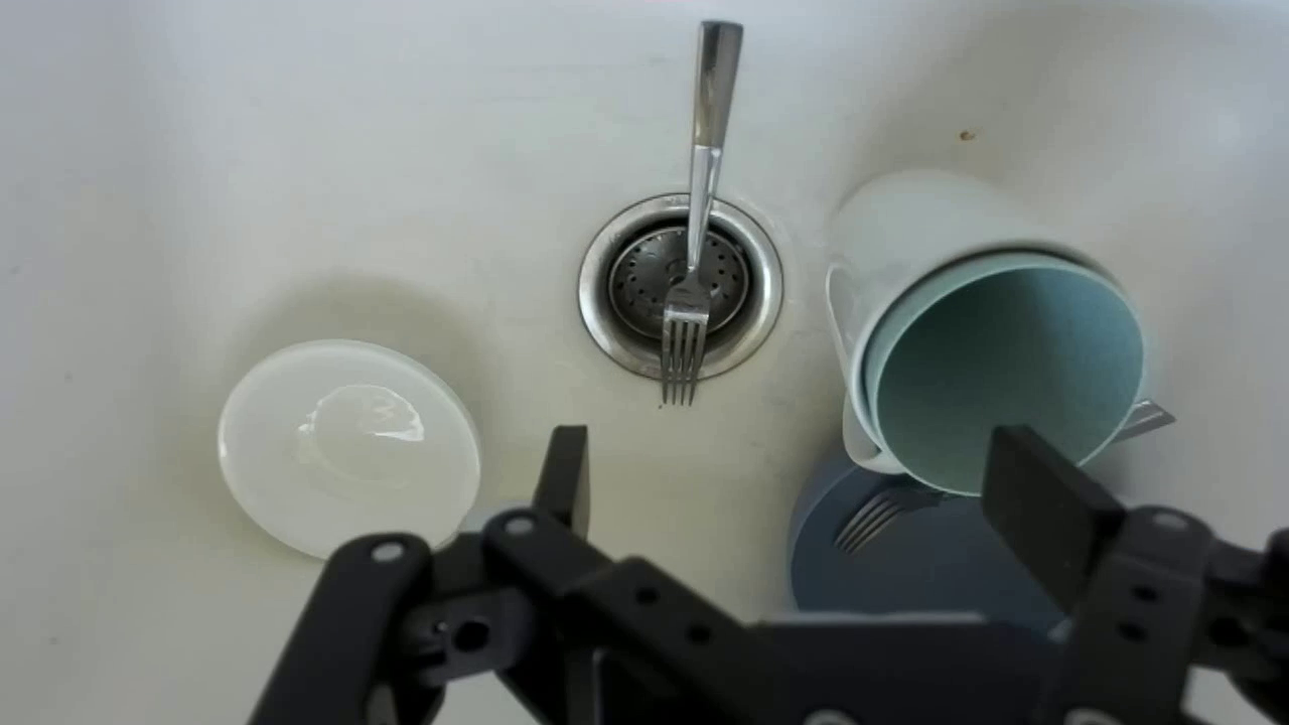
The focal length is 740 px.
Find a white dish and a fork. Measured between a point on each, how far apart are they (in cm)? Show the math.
White dish: at (346, 426), depth: about 41.3 cm
Fork: at (687, 310), depth: about 41.4 cm
Difference in the image plane: about 20.1 cm
Depth difference = 41.4 - 41.3 = 0.1 cm
Straight-line distance = sqrt(difference in the image plane^2 + depth difference^2) = sqrt(20.1^2 + 0.1^2) = 20.1 cm
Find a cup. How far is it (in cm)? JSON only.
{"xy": [987, 325], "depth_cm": 31.1}
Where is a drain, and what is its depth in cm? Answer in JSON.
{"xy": [632, 265], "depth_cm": 40.2}
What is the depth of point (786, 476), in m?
0.465
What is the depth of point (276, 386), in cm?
39.4
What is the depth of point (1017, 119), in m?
0.360
